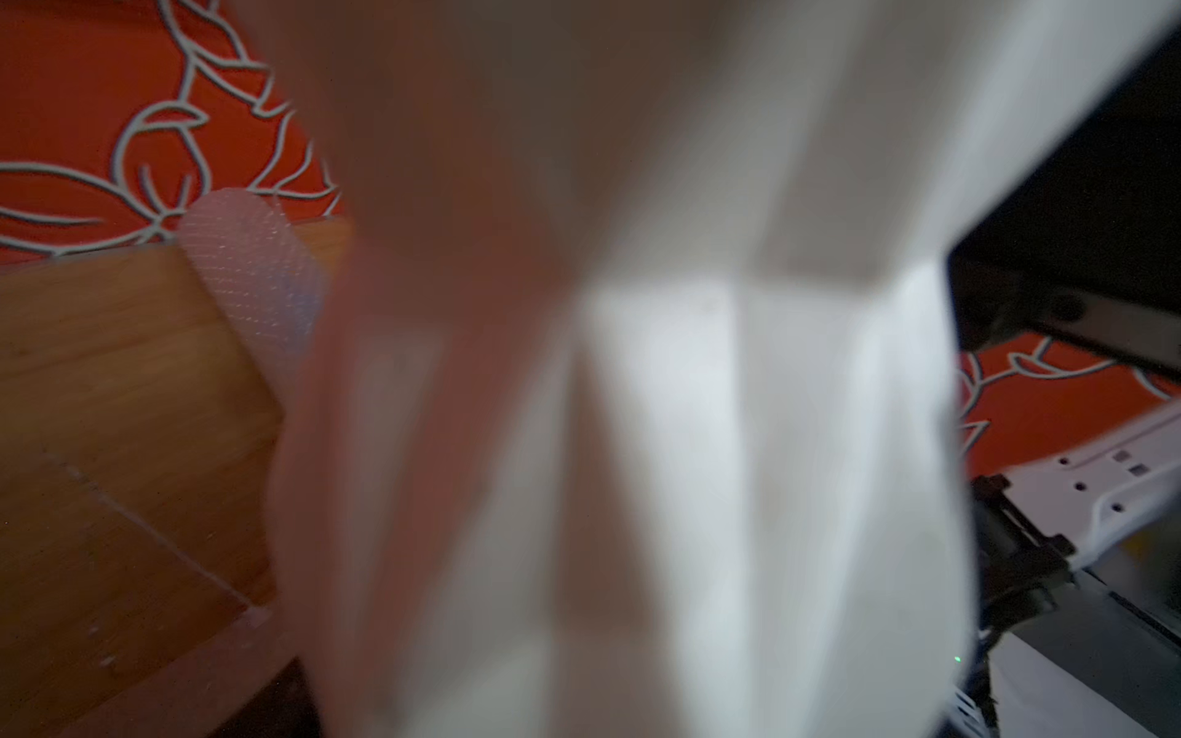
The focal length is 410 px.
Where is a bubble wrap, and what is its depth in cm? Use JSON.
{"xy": [264, 278], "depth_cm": 34.9}
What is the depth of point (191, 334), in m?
0.34
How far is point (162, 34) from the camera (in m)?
0.36
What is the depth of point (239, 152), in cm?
44.9
